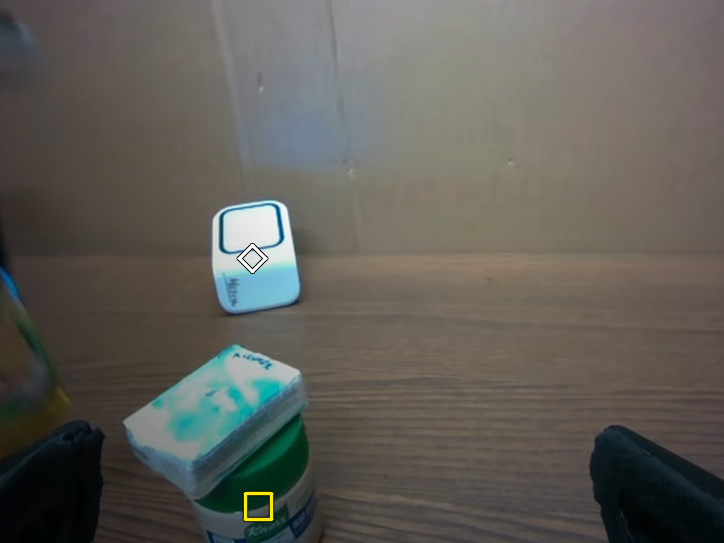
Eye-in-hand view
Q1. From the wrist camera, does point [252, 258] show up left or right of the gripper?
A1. Left.

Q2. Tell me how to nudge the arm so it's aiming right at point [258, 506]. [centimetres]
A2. 5 centimetres to the left, then 13 centimetres down.

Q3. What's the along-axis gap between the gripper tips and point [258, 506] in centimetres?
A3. 9 centimetres.

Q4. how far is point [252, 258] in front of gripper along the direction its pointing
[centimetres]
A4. 41 centimetres.

